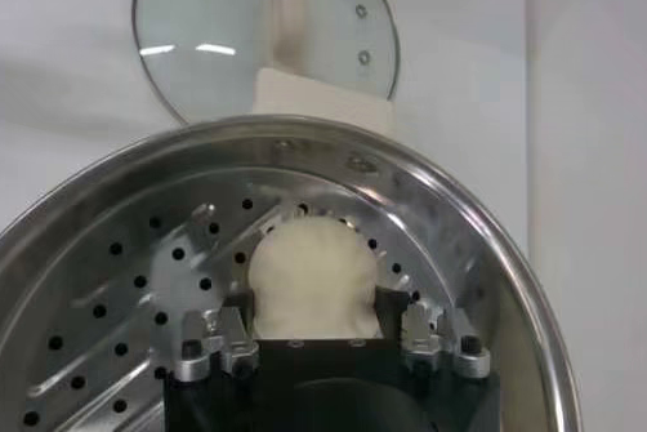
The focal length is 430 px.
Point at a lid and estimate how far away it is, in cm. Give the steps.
Location: (235, 16)
Edges: (137, 39), (396, 39)
Span in pixels = 396 - 137 = 259 px
Physical span ≈ 28.2 cm
Depth = focal length * physical span / span in pixels = 430 * 28.2 / 259 = 46.8 cm
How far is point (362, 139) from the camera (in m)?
0.21
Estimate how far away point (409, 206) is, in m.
0.24
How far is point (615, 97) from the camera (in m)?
0.44
